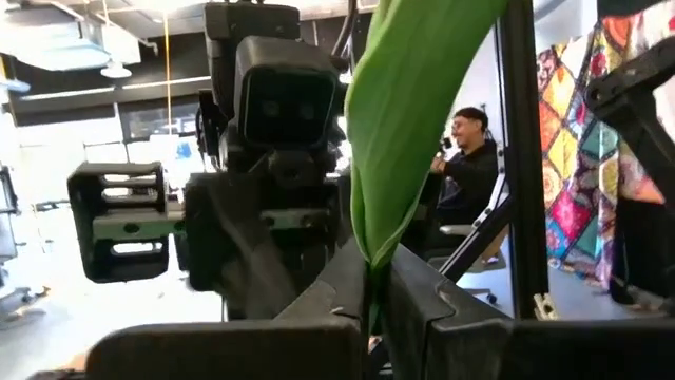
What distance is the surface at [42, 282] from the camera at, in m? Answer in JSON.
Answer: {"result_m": 3.62}
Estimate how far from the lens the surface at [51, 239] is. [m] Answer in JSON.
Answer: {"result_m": 4.12}
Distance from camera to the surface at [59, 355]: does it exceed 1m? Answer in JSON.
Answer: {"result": true}
